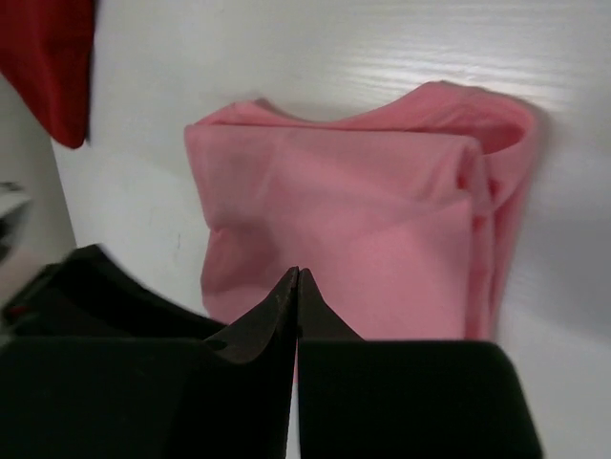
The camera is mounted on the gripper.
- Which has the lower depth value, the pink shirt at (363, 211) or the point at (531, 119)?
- That's the point at (531, 119).
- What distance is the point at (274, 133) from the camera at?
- Roughly 23.3cm.
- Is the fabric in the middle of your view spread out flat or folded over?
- It is folded over on itself.
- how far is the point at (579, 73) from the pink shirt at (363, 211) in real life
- About 11.5cm apart.
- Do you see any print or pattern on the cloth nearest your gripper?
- No, it looks plain, with no visible print or pattern.
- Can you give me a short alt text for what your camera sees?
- A folded pink cloth lies on a pale surface beneath a black gripper, with something red in the top left corner.
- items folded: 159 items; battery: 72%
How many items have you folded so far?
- 159 items
